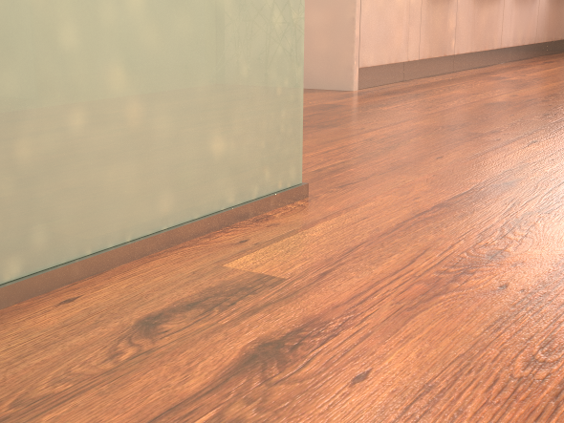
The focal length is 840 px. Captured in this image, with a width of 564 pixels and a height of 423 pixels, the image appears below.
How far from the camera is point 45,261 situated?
3.47 feet

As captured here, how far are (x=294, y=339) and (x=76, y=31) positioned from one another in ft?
1.57

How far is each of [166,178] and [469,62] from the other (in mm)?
3826

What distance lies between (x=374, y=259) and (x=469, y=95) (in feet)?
7.77

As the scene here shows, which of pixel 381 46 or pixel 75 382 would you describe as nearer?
pixel 75 382

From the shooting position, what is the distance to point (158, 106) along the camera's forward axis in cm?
121

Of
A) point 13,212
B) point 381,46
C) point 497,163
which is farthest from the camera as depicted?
point 381,46

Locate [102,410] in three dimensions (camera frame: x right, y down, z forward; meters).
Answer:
(-0.16, 0.18, 0.74)

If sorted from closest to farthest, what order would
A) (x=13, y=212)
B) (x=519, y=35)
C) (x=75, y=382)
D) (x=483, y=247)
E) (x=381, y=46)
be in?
1. (x=75, y=382)
2. (x=13, y=212)
3. (x=483, y=247)
4. (x=381, y=46)
5. (x=519, y=35)

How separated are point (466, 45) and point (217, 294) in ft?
12.8

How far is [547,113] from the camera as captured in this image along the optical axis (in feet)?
9.39

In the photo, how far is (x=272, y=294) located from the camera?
1.06 m

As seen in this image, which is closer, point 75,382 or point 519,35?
point 75,382

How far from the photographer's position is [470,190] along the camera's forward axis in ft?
5.49

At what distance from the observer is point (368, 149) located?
2.15 meters

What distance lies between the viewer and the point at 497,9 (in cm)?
502

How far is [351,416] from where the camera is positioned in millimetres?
744

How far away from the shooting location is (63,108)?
1.05 metres

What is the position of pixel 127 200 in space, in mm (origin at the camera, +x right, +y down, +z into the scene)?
(-218, -16, 1180)

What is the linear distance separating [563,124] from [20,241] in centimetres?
197

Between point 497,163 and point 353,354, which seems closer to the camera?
point 353,354

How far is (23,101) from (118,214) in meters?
0.23

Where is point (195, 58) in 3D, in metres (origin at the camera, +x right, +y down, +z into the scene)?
(-0.13, -0.23, 1.27)
